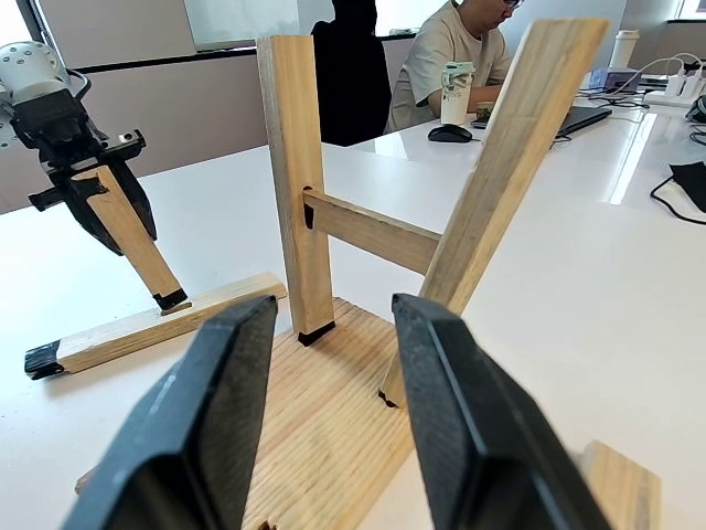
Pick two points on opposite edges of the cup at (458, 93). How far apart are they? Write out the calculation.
Actual span ≈ 7.2 cm
Edge pixels: (442, 91), (469, 95)
Span in the image = sqrt((469 - 442)^2 + (95 - 91)^2) = 27 px
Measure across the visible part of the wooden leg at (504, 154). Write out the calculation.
Actual span ≈ 2.4 cm
Edge pixels: (484, 145), (536, 169)
Span in the image = sqrt((536 - 484)^2 + (169 - 145)^2) = 57 px
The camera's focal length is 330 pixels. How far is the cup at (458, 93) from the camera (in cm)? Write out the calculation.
Depth = focal length * actual span / span in the image = 330 * 7.2 / 27 = 88.0 cm
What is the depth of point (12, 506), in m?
0.206
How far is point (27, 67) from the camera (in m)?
0.261
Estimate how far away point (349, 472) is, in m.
0.189
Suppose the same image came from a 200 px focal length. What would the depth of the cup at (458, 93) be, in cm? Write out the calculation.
Depth = focal length * actual span / span in the image = 200 * 7.2 / 27 = 53.3 cm
